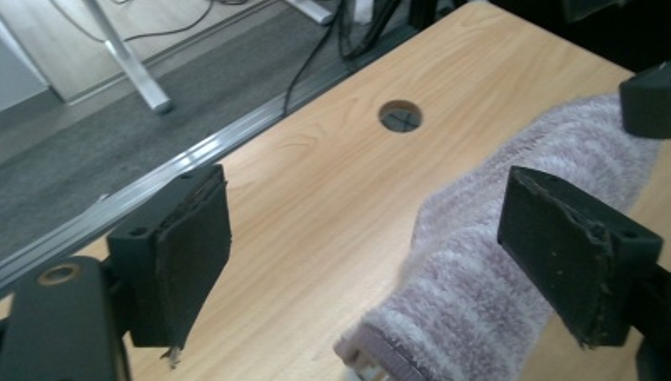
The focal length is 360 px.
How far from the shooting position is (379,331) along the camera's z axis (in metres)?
0.105

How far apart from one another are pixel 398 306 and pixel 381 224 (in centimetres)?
22.4

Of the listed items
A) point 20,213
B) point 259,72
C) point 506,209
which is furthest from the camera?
point 259,72

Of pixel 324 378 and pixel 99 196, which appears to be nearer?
pixel 324 378

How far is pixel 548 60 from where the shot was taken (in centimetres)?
43.7

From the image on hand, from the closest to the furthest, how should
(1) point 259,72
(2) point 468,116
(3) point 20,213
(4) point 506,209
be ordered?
(4) point 506,209 < (2) point 468,116 < (3) point 20,213 < (1) point 259,72

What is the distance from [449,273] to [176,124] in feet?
4.301

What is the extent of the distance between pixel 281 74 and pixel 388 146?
111.7 cm

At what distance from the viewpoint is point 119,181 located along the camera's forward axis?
1.138m

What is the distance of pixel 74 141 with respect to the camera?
122.7 centimetres

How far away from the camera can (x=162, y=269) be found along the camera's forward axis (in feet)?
0.230

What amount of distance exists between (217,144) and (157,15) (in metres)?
0.838

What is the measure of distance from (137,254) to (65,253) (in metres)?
1.196

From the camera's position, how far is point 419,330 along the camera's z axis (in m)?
0.103

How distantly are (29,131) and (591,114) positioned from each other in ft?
5.284

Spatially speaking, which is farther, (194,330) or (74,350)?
(194,330)

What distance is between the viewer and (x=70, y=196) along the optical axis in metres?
1.114

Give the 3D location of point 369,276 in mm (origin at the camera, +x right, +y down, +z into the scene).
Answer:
(29, 73, 305)

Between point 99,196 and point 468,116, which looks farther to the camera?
point 99,196

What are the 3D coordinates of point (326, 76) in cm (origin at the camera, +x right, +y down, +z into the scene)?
(-3.4, -43.2, 137.1)

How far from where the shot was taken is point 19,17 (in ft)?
5.252

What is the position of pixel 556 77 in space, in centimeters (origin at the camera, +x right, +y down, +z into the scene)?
(26.2, -13.3, 42.2)

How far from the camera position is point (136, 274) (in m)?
0.069
